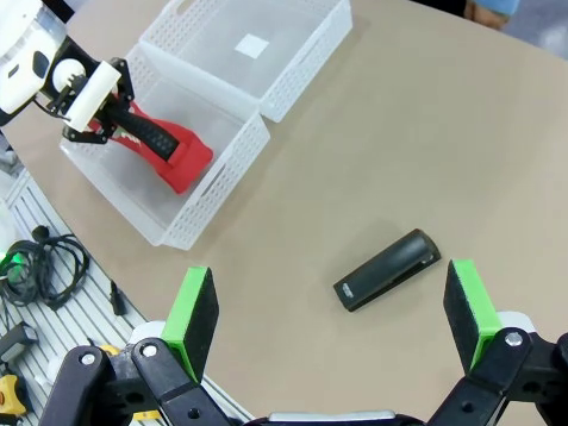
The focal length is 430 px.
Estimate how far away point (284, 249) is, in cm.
51.7
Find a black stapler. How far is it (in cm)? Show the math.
Pixel: (386, 269)
Edges: (339, 298), (433, 241)
Size in pixels = sqrt((433 - 339)**2 + (298 - 241)**2) = 110 px
Actual size ~ 11.5 cm
Depth = focal length * actual size / size in pixels = 430 * 11.5 / 110 = 45.0 cm
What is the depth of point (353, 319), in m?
0.460
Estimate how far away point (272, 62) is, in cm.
64.9
